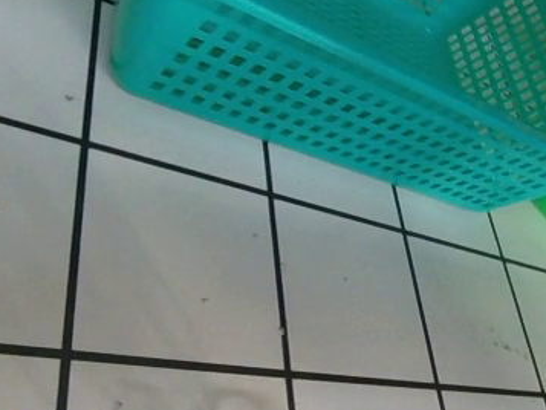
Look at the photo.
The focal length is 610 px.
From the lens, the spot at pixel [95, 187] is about 27.5 cm away.
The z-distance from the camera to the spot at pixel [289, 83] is 29.0 cm.
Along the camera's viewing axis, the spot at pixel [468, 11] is 51.6 cm out.
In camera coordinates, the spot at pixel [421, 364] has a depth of 32.8 cm.
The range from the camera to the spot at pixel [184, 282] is 27.4 cm.
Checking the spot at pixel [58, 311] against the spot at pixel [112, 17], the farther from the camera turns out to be the spot at pixel [112, 17].
